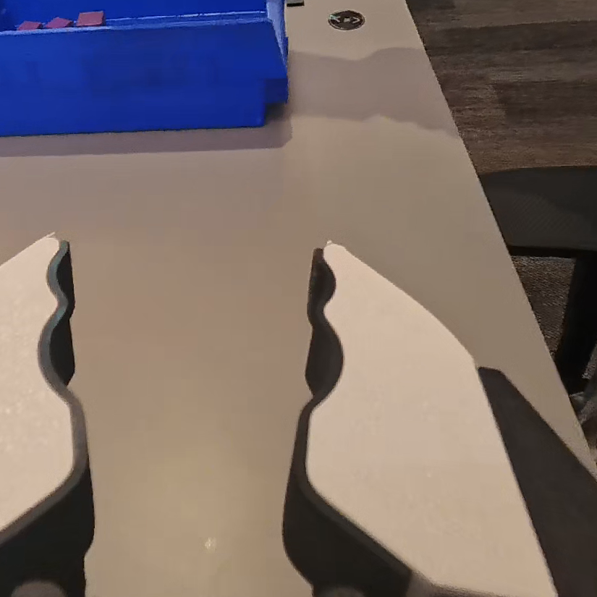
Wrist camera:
Of point (474,92) and point (5,539), the one nearer the lens is point (5,539).
In the real scene, point (348,116) and point (68,62) are separated by 23.3 cm, point to point.
Of point (402,117) and point (116,201), nearest the camera position is point (116,201).
Point (68,62) appears at a camera distance of 41.3 cm.
distance from point (116,201) to point (120,262) is roughly 6.3 cm
Weighing point (348,116) against point (120,262) for camera distance, the nearer is point (120,262).
The 3D distance between point (402,117) and point (474,92) comes to 139.3 cm.
